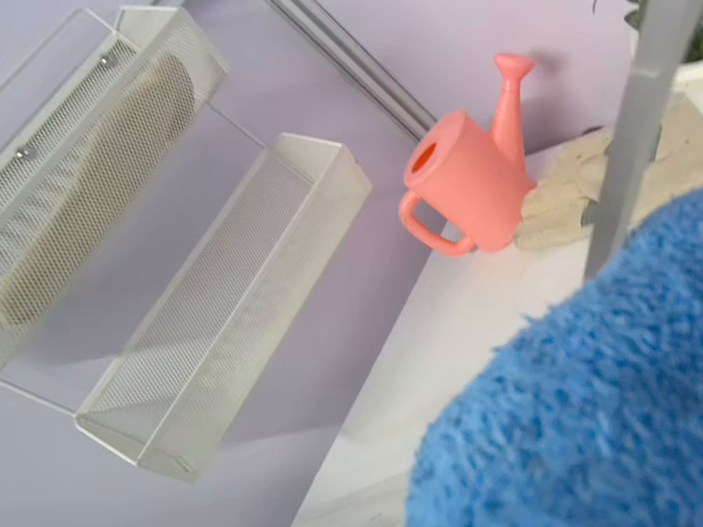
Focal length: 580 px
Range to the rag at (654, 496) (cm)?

4.7cm

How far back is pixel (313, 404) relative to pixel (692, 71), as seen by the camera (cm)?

50.2cm

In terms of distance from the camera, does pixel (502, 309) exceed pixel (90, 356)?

no

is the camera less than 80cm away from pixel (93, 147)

yes

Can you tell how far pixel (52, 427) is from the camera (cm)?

66.6cm

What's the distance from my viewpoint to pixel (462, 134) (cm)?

58.2cm

